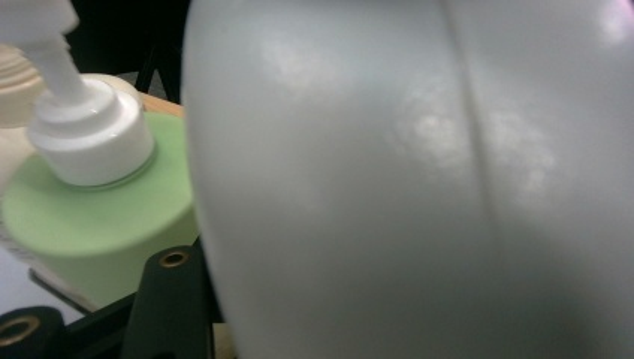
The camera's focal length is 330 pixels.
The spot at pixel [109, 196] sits 4.7in from the camera.
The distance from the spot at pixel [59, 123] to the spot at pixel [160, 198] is 1.8in.
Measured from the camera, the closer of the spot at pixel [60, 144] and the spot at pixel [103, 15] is the spot at pixel [60, 144].
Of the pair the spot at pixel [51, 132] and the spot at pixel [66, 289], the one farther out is the spot at pixel [66, 289].
